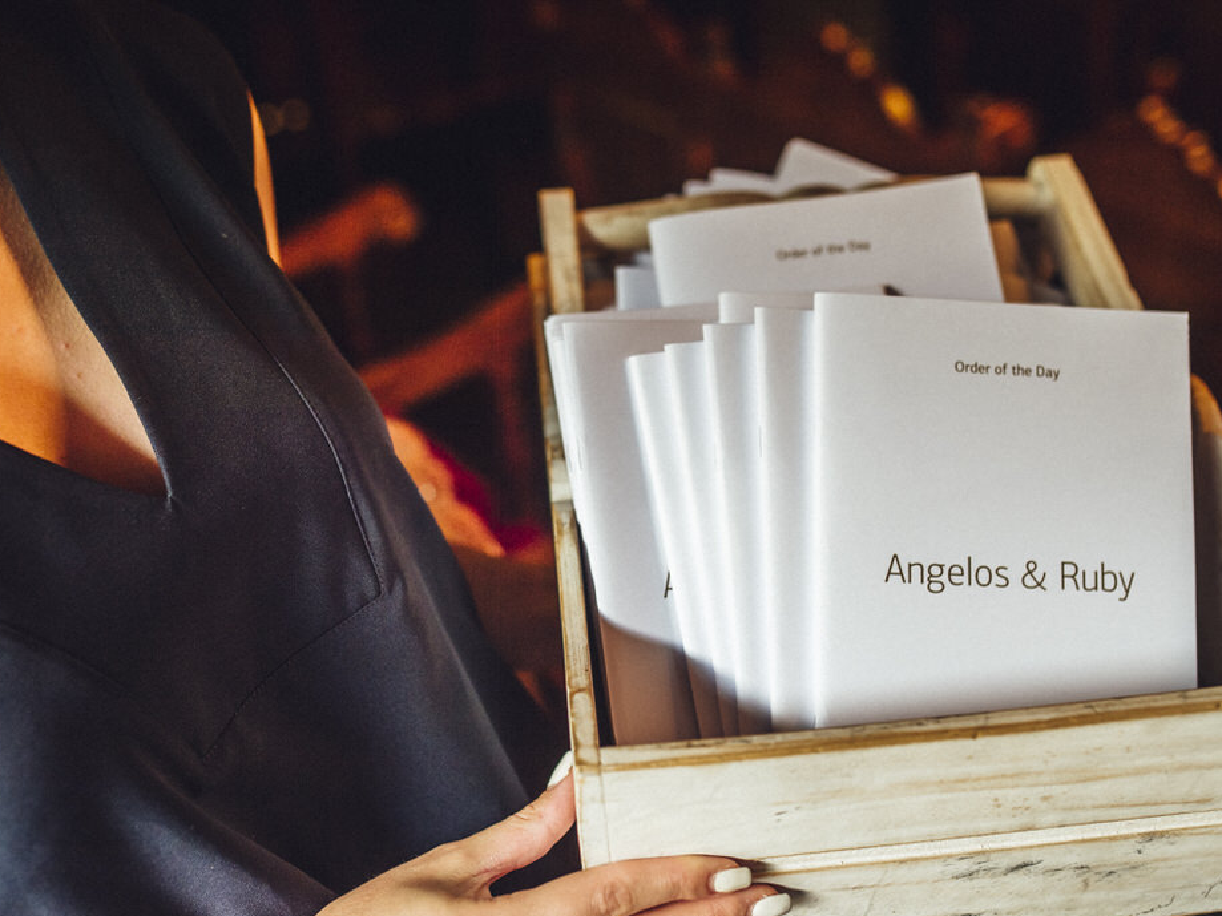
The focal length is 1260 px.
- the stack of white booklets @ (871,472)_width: 241 millimetres
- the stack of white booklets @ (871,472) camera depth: 460 millimetres
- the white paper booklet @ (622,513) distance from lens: 491 millimetres
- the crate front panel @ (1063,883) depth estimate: 454 millimetres
